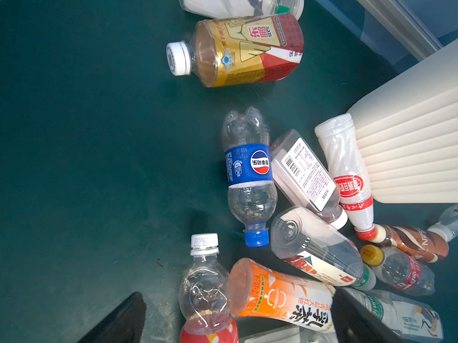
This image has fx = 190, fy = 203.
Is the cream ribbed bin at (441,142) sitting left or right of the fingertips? I'd say right.
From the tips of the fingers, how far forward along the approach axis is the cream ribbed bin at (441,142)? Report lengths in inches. Approximately 7.3 inches.
